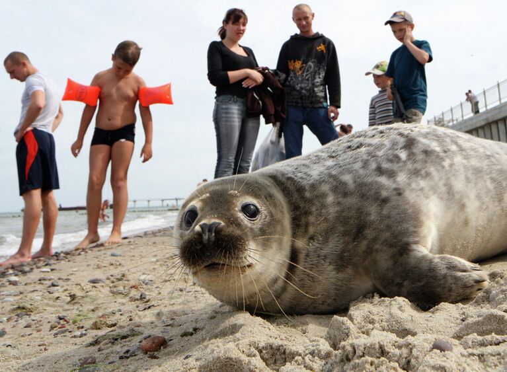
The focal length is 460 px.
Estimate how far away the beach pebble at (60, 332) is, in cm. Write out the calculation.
Edges: (53, 333), (69, 329)
Physical span ≈ 9.4 cm
Span in pixels = √((69 - 53)² + (333 - 329)²) = 16 px
Depth = focal length × physical span / span in pixels = 460 × 9.4 / 16 = 270.2 cm
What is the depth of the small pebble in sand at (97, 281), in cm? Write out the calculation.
Edges: (87, 281), (105, 280)
Physical span ≈ 15.1 cm
Span in pixels = √((105 - 87)² + (281 - 280)²) = 18 px
Depth = focal length × physical span / span in pixels = 460 × 15.1 / 18 = 385.9 cm
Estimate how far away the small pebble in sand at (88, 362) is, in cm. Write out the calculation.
Edges: (79, 362), (96, 359)
Physical span ≈ 7.4 cm
Span in pixels = √((96 - 79)² + (362 - 359)²) = 17 px
Depth = focal length × physical span / span in pixels = 460 × 7.4 / 17 = 200.2 cm
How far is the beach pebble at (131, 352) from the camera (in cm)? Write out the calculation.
Edges: (123, 354), (140, 348)
Physical span ≈ 7.7 cm
Span in pixels = √((140 - 123)² + (354 - 348)²) = 18 px
Depth = focal length × physical span / span in pixels = 460 × 7.7 / 18 = 196.8 cm
